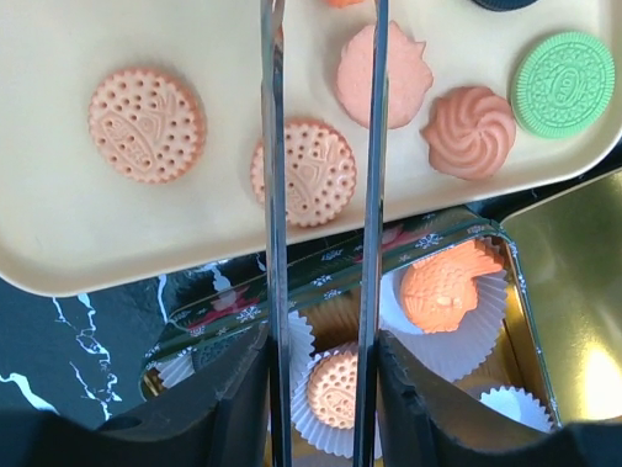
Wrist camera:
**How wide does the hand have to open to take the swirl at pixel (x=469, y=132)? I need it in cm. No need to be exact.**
4 cm

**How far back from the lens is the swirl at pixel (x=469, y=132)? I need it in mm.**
210 mm

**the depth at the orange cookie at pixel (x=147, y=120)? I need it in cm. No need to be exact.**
20 cm

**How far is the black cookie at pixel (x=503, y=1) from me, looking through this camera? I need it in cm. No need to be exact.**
19 cm

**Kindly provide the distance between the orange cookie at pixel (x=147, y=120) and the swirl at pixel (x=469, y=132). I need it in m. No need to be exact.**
0.14 m

